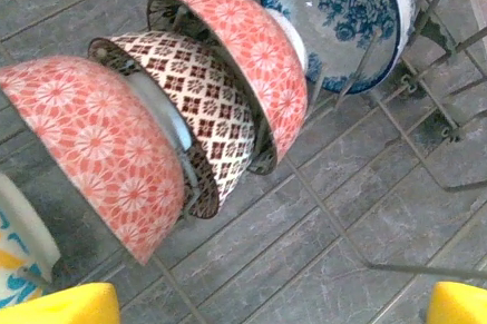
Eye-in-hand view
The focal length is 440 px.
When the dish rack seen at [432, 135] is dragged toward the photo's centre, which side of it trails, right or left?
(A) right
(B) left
(A) right

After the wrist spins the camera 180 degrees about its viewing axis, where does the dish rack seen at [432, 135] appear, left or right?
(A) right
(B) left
(B) left

